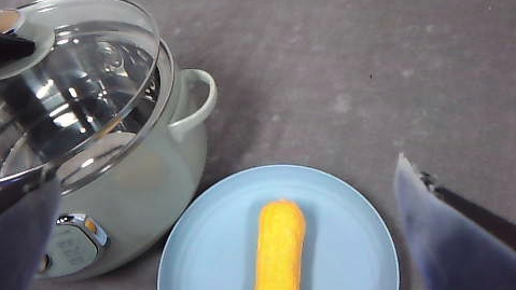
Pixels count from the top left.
The lid near (1,125) is located 41.3 centimetres from the end effector's fingertips.
Lining up the fingers on the corn near (281,219) means moving them 4.3 centimetres right and 18.2 centimetres down.
Viewed through the wrist-mounted camera, the plate near (350,276) is displaced vertically from the gripper's boresight by 21.8 centimetres down.
The forward distance from the fingertips along the tool axis to the plate near (350,276) is 20.0 centimetres.
In the gripper's forward direction, the gap from the tips to the corn near (281,219) measures 22.7 centimetres.
